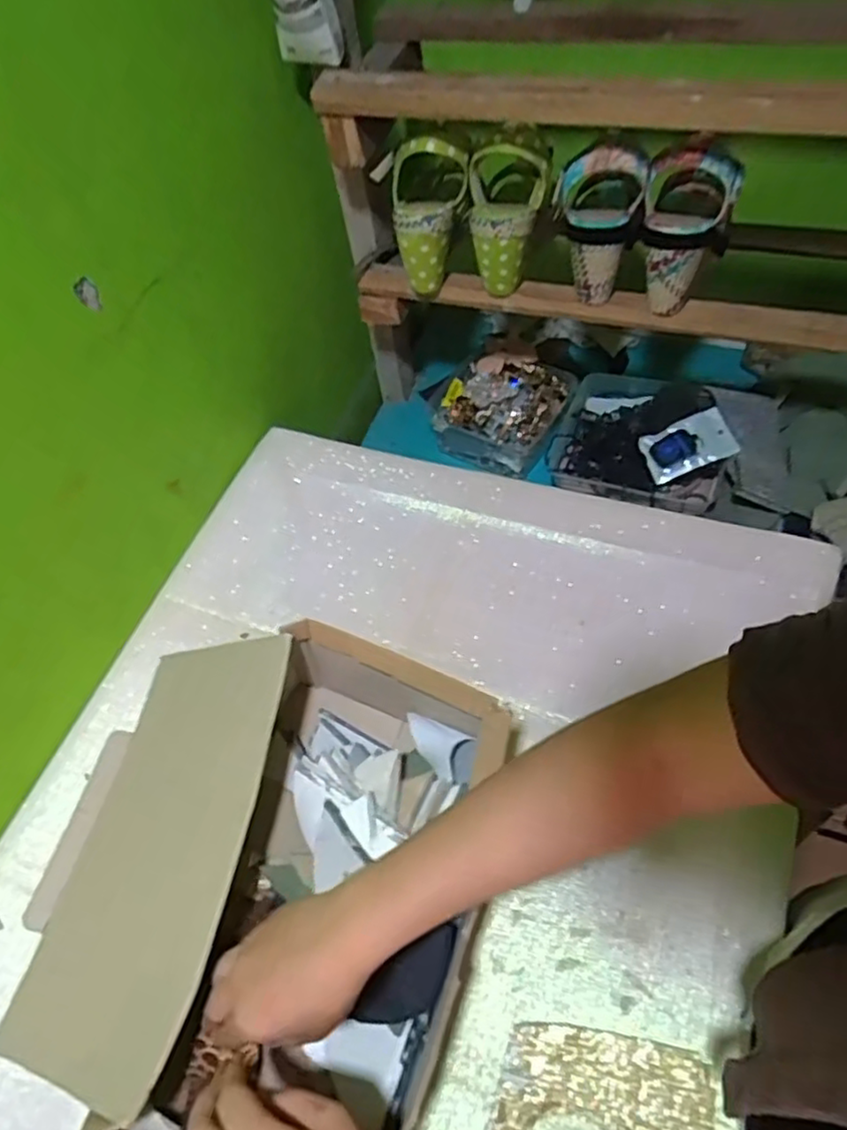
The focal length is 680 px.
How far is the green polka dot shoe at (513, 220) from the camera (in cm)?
68.8
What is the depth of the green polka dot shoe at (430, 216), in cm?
69.5
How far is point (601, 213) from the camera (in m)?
0.625
